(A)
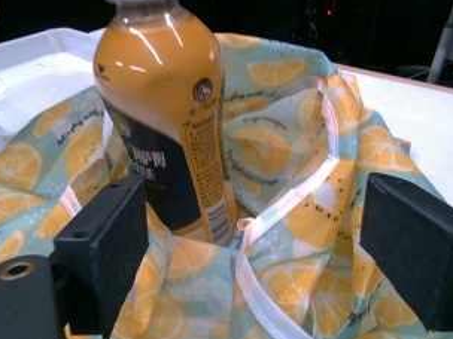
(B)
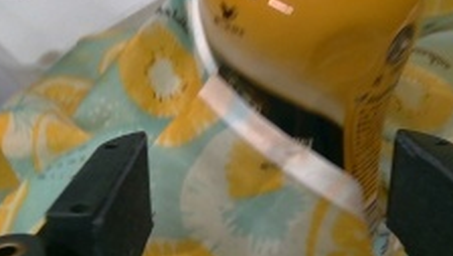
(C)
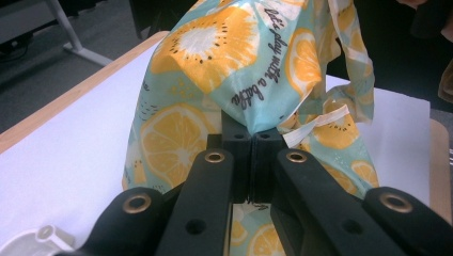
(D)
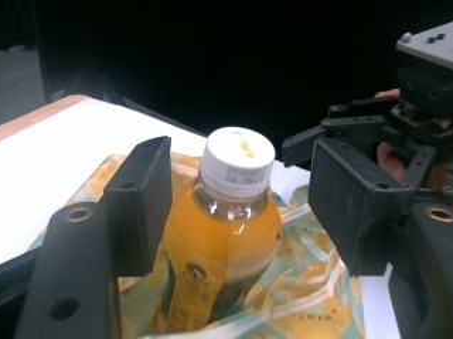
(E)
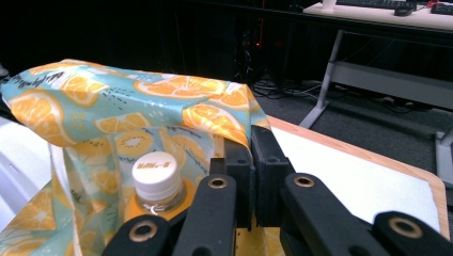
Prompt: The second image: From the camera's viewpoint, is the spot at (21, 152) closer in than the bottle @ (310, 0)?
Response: no

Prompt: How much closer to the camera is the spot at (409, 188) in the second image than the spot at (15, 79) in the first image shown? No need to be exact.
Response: 39 centimetres

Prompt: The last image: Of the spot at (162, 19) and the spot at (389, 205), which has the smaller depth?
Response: the spot at (389, 205)

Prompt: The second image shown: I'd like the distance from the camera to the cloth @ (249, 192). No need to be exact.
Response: 13 centimetres

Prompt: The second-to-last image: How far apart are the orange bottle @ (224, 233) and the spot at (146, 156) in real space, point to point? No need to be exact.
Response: 6 centimetres

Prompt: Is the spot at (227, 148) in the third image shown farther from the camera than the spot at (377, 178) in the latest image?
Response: no

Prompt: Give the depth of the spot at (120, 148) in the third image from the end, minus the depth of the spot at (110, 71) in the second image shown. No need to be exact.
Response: 13 centimetres

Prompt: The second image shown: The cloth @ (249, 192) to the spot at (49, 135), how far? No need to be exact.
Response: 10 centimetres

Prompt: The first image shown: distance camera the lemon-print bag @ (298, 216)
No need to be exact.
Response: 14 centimetres

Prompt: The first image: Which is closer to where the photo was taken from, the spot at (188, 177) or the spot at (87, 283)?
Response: the spot at (87, 283)

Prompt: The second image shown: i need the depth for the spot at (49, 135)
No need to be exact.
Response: 18 centimetres

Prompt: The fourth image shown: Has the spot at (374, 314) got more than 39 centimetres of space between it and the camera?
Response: no

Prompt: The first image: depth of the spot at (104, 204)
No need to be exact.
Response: 8 centimetres

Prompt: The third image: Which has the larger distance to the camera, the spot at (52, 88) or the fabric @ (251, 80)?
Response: the spot at (52, 88)

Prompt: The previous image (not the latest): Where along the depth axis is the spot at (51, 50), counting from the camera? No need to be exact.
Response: 123 centimetres

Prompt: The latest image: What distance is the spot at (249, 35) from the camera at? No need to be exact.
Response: 192 centimetres

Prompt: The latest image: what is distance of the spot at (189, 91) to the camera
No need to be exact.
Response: 14 centimetres

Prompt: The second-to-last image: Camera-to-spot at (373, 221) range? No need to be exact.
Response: 8 centimetres

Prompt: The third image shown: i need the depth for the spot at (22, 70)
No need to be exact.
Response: 151 centimetres

